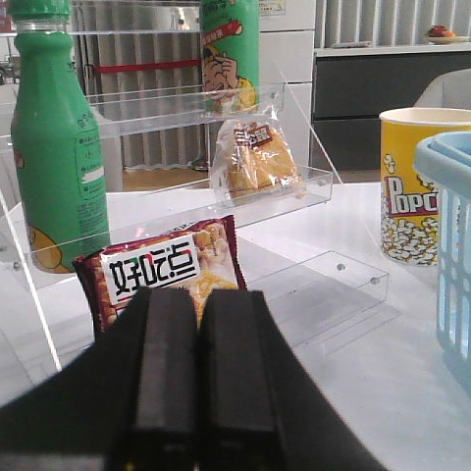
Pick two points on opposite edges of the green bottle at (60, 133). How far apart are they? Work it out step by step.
Actual size ≈ 6.5 cm
Edge pixels: (10, 140), (99, 128)
Size in pixels = √((99 - 10)² + (140 - 128)²) = 90 px
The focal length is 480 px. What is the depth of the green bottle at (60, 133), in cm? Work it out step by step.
Depth = focal length × actual size / size in pixels = 480 × 6.5 / 90 = 34.7 cm
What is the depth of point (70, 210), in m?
0.369
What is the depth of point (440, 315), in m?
0.418
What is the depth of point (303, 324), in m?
0.485
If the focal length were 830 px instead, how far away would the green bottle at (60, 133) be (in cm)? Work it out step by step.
Depth = focal length × actual size / size in pixels = 830 × 6.5 / 90 = 59.9 cm
